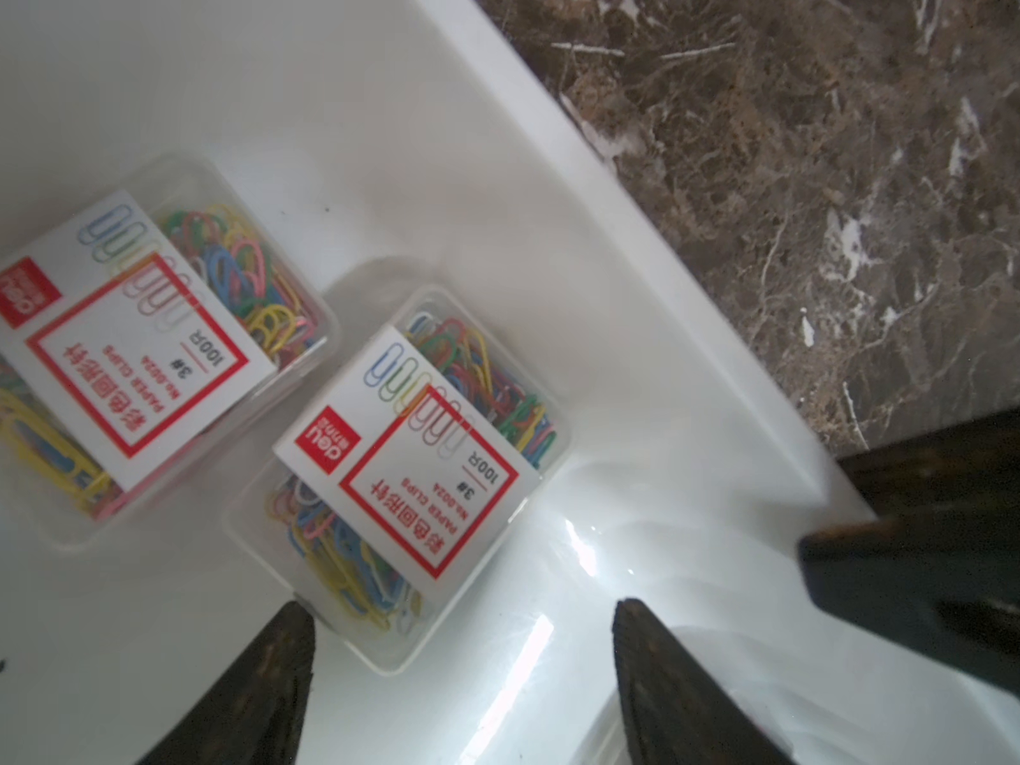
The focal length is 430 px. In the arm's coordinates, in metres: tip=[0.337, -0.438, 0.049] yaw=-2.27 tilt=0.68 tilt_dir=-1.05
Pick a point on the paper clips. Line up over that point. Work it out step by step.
Paper clips: at (415, 477)
Going straight down, the gripper lands at: (437, 590)
Offset right in the image ≈ -0.012 m
Offset up in the image ≈ 0.029 m
Image right, in the arm's axes = (cos(yaw), sin(yaw)) = (cos(-2.27), sin(-2.27)) = (-0.644, -0.765)
Image up, in the arm's axes = (-sin(yaw), cos(yaw)) = (0.765, -0.644)
Move = offset right × image right + offset up × image up = -0.012 × (-0.644, -0.765) + 0.029 × (0.765, -0.644) = (0.030, -0.009) m
New position = tip + move = (0.337, -0.438) + (0.030, -0.009) = (0.367, -0.447) m
Length of the move = √(0.030² + (-0.009)²) = 0.031 m
Lined up already (within 0.02 m)? 0.031 ≥ 0.02, so no
